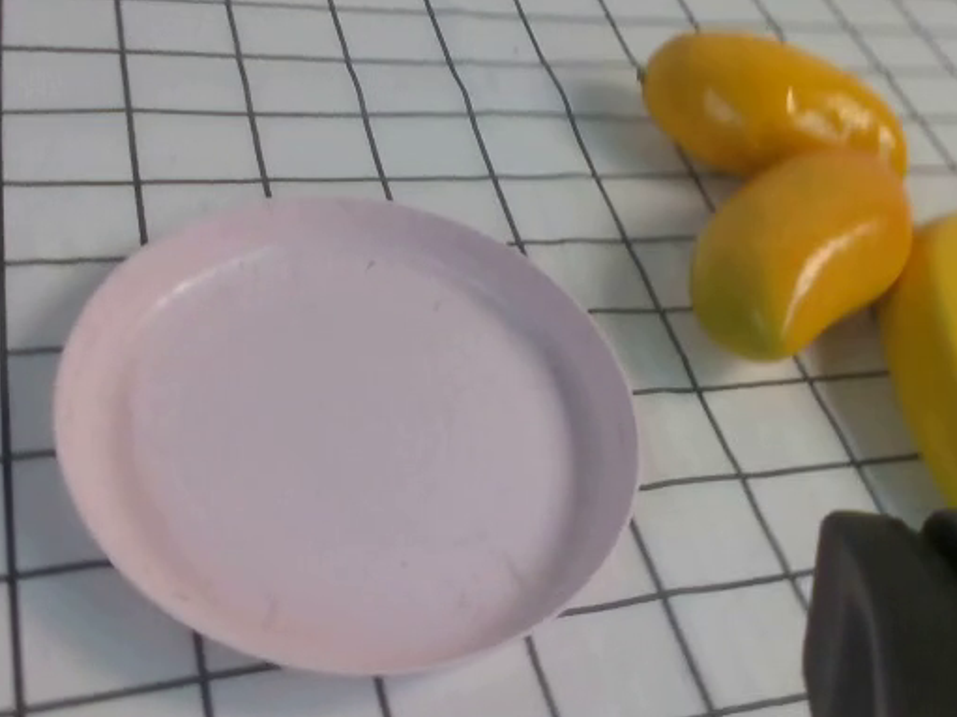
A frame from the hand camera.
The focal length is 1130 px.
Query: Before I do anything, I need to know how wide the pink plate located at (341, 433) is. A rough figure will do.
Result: roughly 18 cm
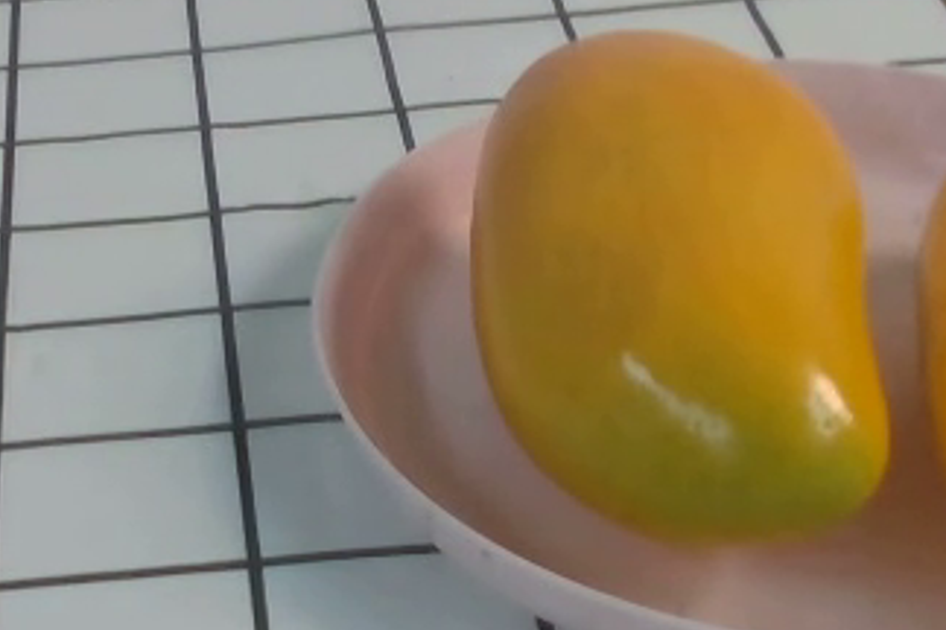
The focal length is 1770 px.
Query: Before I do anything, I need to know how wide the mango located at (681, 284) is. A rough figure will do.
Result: roughly 6 cm
